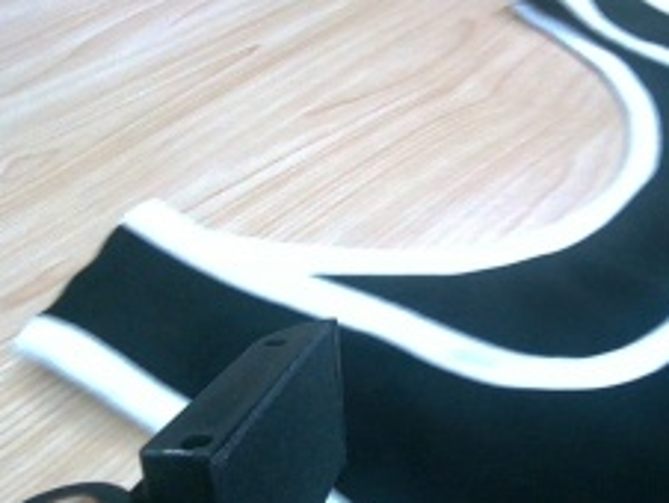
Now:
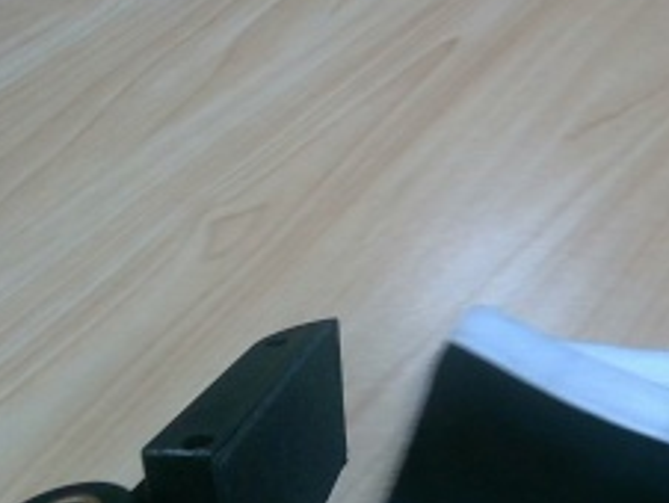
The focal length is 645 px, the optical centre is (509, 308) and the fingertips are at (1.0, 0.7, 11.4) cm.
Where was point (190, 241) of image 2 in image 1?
out of view
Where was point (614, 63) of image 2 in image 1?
[372, 65]
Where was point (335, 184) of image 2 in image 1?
[118, 138]
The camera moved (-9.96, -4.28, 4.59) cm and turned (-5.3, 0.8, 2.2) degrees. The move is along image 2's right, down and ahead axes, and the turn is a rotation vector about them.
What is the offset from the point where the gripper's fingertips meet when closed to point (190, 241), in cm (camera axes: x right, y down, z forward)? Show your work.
Match in image 1: out of view, so can't triangulate
Depth ≈ 16.4 cm
Right of the camera = (x - centre x) * depth / focal length = (190 - 509) * 16.4 / 645 = -8.1 cm
Down from the camera = (y - centre y) * depth / focal length = (241 - 308) * 16.4 / 645 = -1.7 cm
Offset = (right, down, depth) - fingertips = (-8.1, -1.7, 16.4) - (1.0, 0.7, 11.4) = (-9.1, -2.4, 5.0) cm
Is that point where the fingertips would close? no
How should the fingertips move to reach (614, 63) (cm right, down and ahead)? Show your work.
Match in image 1: (372, 65)
Lens distortion: small
With the camera's turn undone = (372, 65) rotated by (5.3, -0.8, -2.2) degrees = (346, -1)
Parallax in x = 346 - 614 = -268 px
Pixels from centre = 346 - 509 = -163 px
Depth = (focal length * move right - pixels from centre * move ahead) / parallax = (645 * (-9.96) - (-163) * 4.59) / (-268) = (-6424.2 - (-748.17)) / (-268) = -5676.03 / (-268) = 21.2 cm
Right of the camera = (x - centre x) * depth / focal length = (614 - 509) * 21.2 / 645 = 3.5 cm
Down from the camera = (y - centre y) * depth / focal length = (63 - 308) * 21.2 / 645 = -8.1 cm
Offset = (right, down, depth) - fingertips = (3.5, -8.1, 21.2) - (1.0, 0.7, 11.4) = (2.5, -8.8, 9.8) cm
Is that point where the fingertips would close? no
